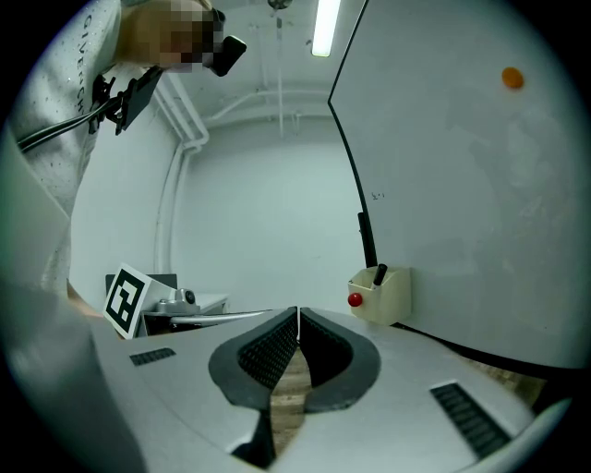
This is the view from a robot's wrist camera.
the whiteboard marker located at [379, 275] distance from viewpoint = 24 centimetres
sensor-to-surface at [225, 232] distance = 171 centimetres
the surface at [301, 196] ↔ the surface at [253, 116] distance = 173 centimetres
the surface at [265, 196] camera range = 184 centimetres
